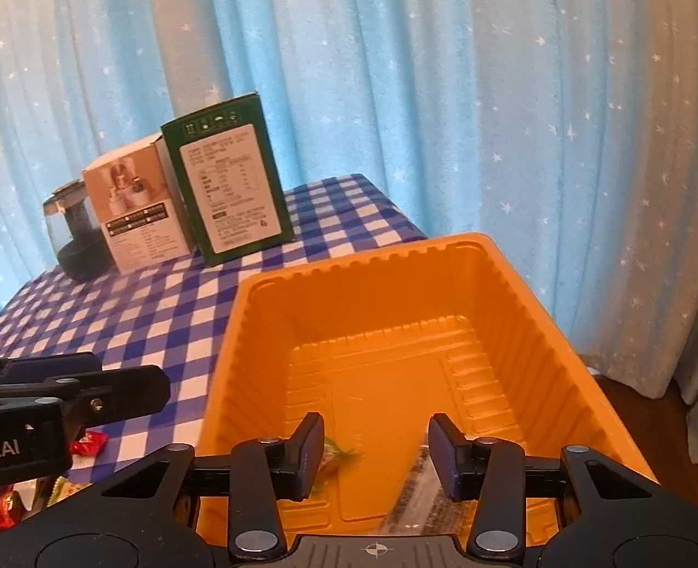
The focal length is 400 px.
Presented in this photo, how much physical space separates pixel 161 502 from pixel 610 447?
7.21 inches

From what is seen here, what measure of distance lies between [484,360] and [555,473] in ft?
0.779

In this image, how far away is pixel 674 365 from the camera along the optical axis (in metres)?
0.937

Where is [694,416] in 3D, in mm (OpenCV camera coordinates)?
(1039, 370, 865)

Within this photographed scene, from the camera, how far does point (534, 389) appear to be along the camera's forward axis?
0.760 ft

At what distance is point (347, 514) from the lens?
0.221m

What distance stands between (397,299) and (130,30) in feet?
2.875

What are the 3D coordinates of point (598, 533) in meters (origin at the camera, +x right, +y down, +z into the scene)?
(0.040, 0.039, 0.048)

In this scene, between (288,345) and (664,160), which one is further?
(664,160)

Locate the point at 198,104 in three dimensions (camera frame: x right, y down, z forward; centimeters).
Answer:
(-28.4, -34.1, 68.6)

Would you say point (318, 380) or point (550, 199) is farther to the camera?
point (550, 199)

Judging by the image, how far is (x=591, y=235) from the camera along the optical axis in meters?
0.879

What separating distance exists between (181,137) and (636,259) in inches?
42.51

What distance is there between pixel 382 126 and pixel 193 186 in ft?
1.482

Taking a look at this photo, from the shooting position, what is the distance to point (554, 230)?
82.2 cm

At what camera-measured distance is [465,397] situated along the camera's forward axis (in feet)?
0.921

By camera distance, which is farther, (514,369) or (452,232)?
(452,232)

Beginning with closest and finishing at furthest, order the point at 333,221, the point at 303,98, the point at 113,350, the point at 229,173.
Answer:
the point at 113,350 < the point at 229,173 < the point at 333,221 < the point at 303,98

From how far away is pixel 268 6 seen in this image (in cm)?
67.6

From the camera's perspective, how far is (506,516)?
0.058 m

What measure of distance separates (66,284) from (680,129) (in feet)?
4.413

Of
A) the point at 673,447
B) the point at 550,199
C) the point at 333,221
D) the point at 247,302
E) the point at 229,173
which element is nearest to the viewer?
the point at 247,302

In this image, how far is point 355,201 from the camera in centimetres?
64.2
